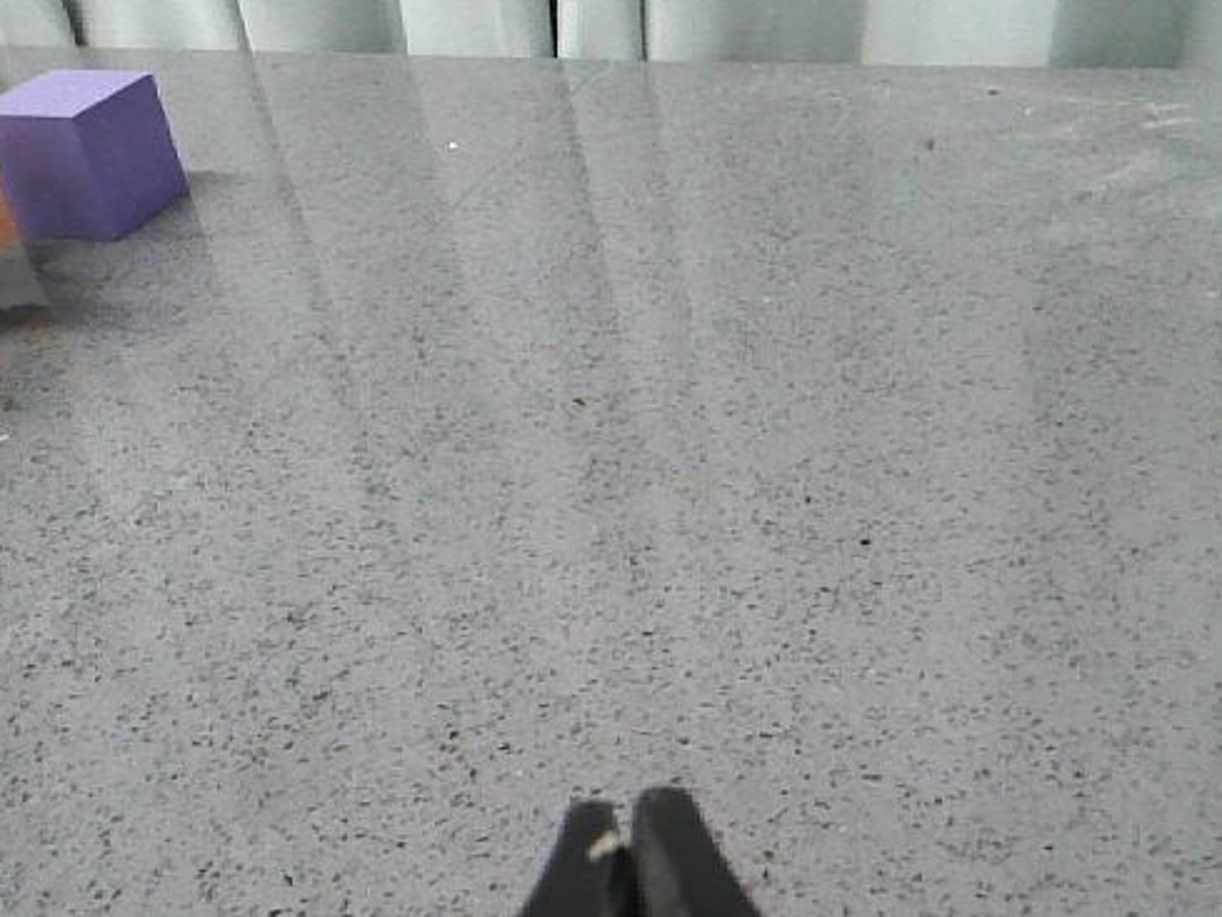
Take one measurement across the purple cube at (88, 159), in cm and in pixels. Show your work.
Physical size ≈ 8.6 cm
Edges: (50, 71), (122, 236)
Size in the image = √((122 - 50)² + (236 - 71)²) = 180 px
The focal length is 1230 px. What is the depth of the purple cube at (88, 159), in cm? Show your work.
Depth = focal length · physical size / size in the image = 1230 · 8.6 / 180 = 58.8 cm
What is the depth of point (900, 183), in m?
0.56
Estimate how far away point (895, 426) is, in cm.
41.0
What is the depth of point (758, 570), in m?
0.36
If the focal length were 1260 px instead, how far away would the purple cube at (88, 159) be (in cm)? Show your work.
Depth = focal length · physical size / size in the image = 1260 · 8.6 / 180 = 60.2 cm
